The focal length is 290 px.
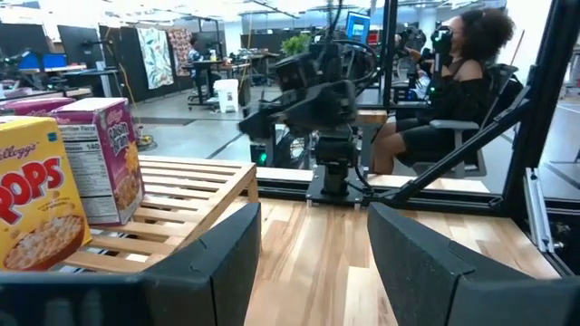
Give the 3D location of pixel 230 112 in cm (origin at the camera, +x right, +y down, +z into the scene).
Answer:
(-110.5, -94.8, 529.5)

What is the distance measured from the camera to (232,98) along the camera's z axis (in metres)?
5.290

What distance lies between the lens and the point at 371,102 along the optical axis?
174.8cm

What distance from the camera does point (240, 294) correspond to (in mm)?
78

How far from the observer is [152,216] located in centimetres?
32.3

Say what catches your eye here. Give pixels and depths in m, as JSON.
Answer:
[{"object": "person", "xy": [449, 86], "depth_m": 1.612}, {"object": "pink box", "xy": [103, 158], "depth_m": 0.276}, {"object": "yellow box", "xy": [33, 204], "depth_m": 0.231}]

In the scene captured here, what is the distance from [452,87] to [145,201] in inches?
67.28

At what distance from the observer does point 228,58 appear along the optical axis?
5215mm

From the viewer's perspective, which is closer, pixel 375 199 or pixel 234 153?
pixel 375 199

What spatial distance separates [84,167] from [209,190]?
0.148 metres

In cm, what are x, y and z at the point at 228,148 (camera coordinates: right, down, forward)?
(-78.0, -20.2, 363.3)

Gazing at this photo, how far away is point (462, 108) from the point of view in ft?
5.312

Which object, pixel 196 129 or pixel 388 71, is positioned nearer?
pixel 388 71

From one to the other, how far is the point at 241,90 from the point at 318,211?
5094mm

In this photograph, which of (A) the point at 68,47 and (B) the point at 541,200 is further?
(A) the point at 68,47

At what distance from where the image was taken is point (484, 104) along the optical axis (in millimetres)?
1580

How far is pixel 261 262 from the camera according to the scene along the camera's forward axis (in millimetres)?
502

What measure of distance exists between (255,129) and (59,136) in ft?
0.747
